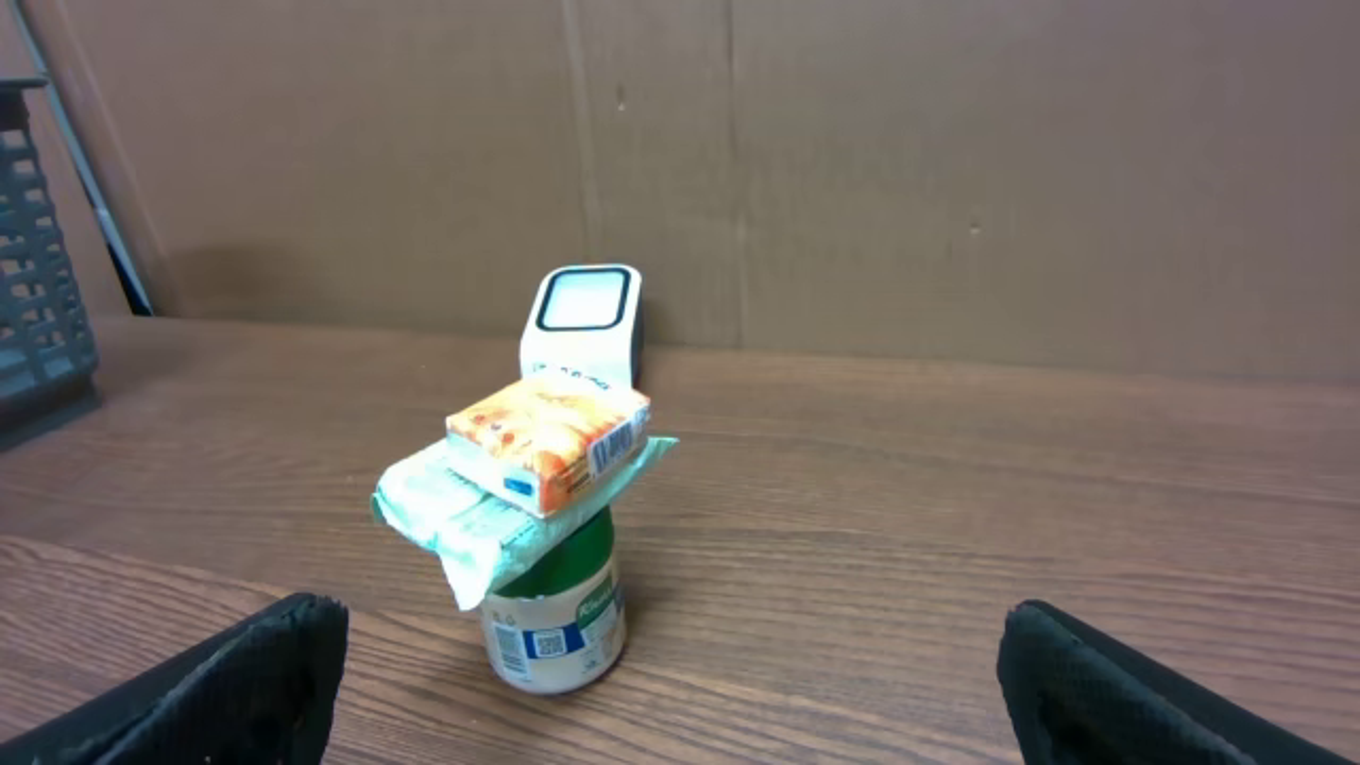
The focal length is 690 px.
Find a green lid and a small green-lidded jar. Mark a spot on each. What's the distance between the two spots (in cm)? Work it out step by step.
Green lid: at (579, 555), depth ≈ 28.9 cm
Small green-lidded jar: at (555, 613), depth ≈ 29.0 cm
Gap across the image ≈ 2.6 cm
Depth gap = 29.0 − 28.9 = 0.1 cm
Straight-line distance = √(gap across the image² + depth gap²) = √(2.6² + 0.1²) = 2.6 cm
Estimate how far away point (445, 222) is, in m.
0.712
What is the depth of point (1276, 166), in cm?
46.5
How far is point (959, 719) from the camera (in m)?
0.286
